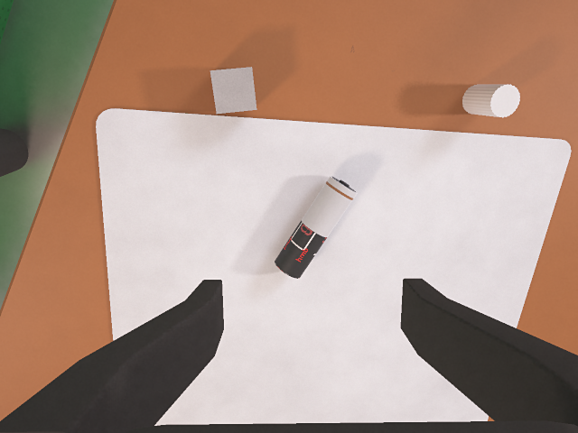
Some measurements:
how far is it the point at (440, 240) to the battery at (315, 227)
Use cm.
around 10 cm
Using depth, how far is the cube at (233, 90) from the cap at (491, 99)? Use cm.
around 15 cm
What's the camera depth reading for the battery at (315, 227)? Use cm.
around 24 cm
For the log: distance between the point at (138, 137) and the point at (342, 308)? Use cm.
around 19 cm
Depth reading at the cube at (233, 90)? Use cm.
around 21 cm
